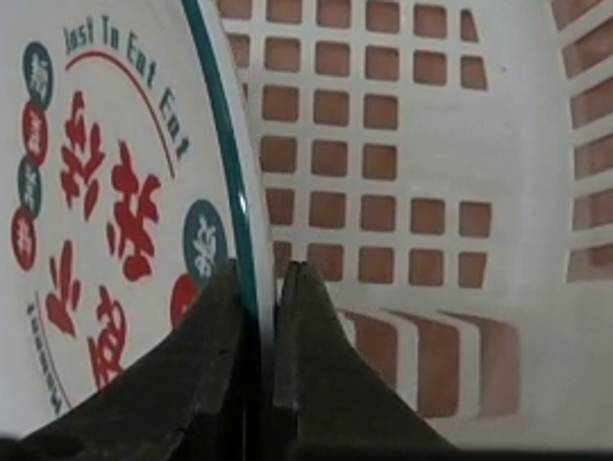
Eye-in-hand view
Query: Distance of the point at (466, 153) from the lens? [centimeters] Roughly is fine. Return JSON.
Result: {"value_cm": 39}
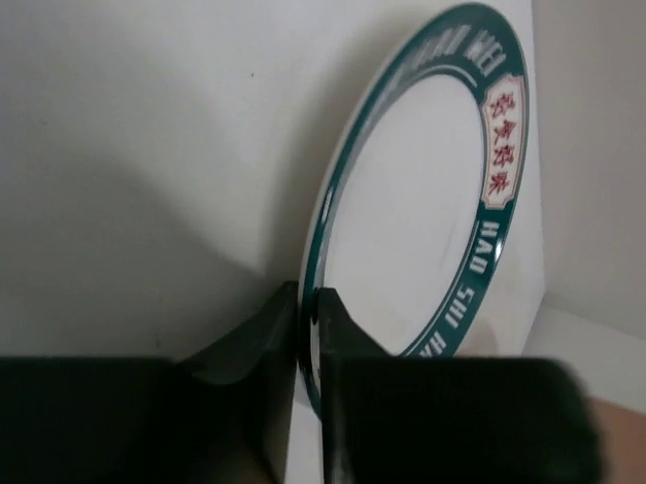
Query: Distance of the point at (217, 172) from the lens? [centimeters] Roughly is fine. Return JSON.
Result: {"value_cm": 11}
